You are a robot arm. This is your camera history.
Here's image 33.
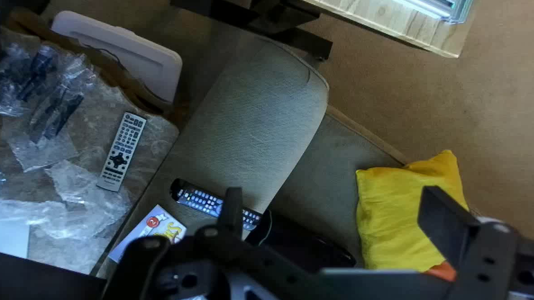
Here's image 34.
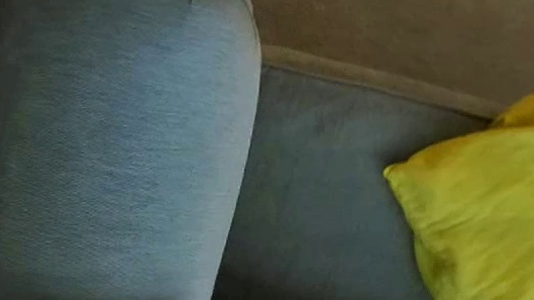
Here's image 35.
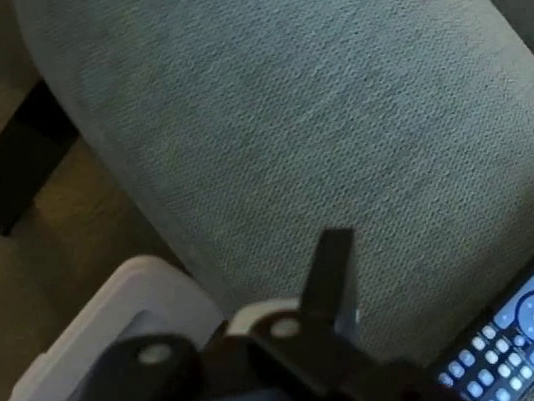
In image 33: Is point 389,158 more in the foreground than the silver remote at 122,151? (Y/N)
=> N
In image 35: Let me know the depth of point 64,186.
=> approximately 110.7cm
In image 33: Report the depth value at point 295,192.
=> approximately 107.8cm
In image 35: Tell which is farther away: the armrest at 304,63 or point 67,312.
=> point 67,312
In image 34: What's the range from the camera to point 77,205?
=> approximately 66.1cm
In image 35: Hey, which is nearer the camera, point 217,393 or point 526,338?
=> point 217,393
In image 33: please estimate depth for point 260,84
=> approximately 71.2cm
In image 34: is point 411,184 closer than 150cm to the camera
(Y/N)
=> Y
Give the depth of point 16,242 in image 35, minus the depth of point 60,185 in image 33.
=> 33.8cm
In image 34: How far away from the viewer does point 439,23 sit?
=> approximately 151.9cm
